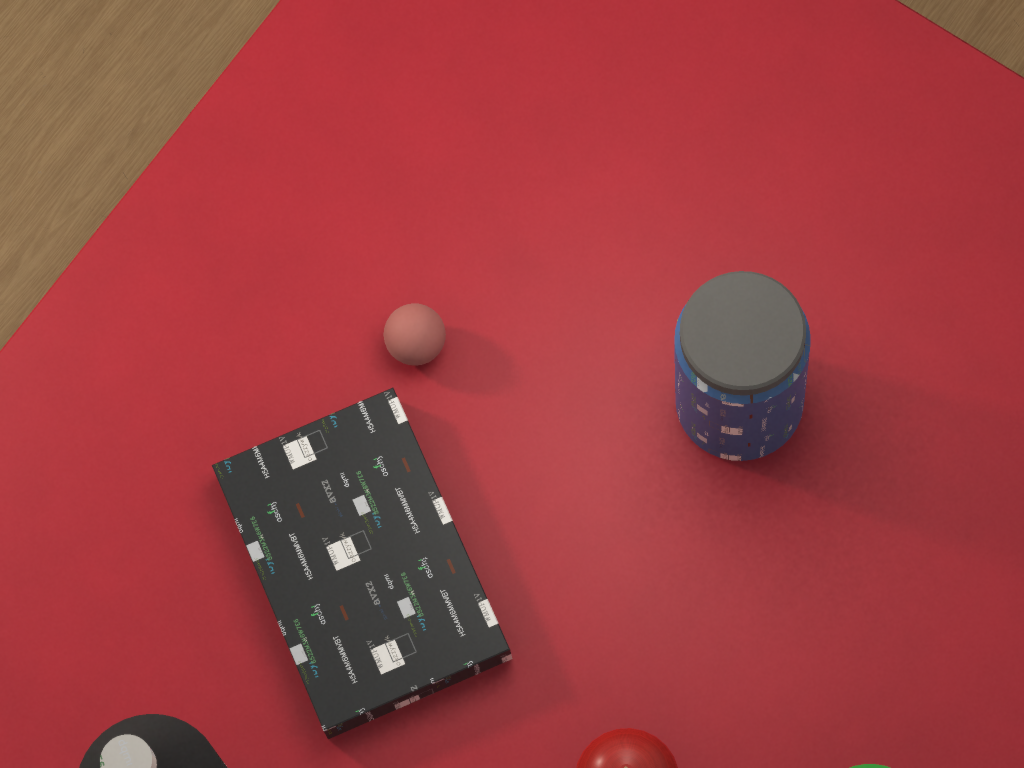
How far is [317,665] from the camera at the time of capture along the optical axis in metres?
2.06

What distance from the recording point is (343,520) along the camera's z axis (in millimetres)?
2088

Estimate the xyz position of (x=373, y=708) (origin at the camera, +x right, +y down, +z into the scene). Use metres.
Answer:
(-0.092, 0.215, 2.046)

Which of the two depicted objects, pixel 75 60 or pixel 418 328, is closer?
pixel 418 328

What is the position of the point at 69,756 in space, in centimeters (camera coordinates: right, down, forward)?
(-29.7, 25.0, 207.6)

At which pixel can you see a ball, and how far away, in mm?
[414, 334], 2113 mm

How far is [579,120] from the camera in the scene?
2.20 meters

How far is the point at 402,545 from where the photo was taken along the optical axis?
6.823ft

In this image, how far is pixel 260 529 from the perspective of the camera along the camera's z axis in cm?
208.9

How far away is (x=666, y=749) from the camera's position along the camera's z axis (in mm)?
2010

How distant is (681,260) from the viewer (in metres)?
2.16

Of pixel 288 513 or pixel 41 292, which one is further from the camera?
pixel 41 292

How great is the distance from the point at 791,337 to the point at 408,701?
14.06 inches

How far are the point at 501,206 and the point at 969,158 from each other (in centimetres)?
33.1

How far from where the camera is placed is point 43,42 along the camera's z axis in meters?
3.28

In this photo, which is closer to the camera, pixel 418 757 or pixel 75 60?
pixel 418 757

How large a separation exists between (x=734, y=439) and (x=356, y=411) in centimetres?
26.0

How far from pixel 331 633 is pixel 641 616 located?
209mm

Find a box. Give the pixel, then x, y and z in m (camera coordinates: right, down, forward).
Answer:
(361,563), at (-0.101, 0.121, 2.077)
